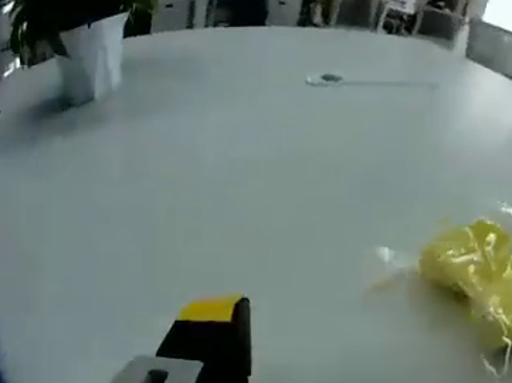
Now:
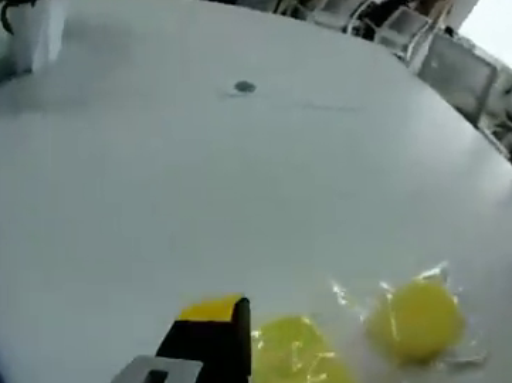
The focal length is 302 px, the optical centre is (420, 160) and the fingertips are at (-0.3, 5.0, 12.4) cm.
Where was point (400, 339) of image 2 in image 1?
out of view
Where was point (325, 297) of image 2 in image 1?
[492, 210]
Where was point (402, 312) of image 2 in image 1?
out of view
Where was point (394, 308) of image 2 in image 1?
out of view
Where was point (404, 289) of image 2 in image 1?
out of view
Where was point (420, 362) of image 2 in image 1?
out of view
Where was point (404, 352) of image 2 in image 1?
out of view
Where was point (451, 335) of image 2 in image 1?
out of view
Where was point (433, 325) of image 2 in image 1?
out of view
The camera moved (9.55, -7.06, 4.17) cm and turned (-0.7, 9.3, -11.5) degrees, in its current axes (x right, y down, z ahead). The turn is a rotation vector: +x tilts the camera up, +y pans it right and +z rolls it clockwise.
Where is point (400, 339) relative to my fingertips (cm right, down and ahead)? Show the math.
Match in image 1: out of view, so can't triangulate
Depth ≈ 23.3 cm
Right of the camera ≈ -1.8 cm
Down from the camera ≈ 15.9 cm
Offset = (right, down, depth) - fingertips = (-1.8, 15.9, 23.3) - (-0.3, 5.0, 12.4) = (-1.5, 10.9, 10.9) cm
Between the fingers? no
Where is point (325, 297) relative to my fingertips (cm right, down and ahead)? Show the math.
Match in image 1: (492, 210)
Lens distortion: too large to triangulate
Depth ≈ 25.1 cm
Right of the camera ≈ -8.9 cm
Down from the camera ≈ 12.8 cm
Offset = (right, down, depth) - fingertips = (-8.9, 12.8, 25.1) - (-0.3, 5.0, 12.4) = (-8.6, 7.8, 12.7) cm
Between the fingers? no
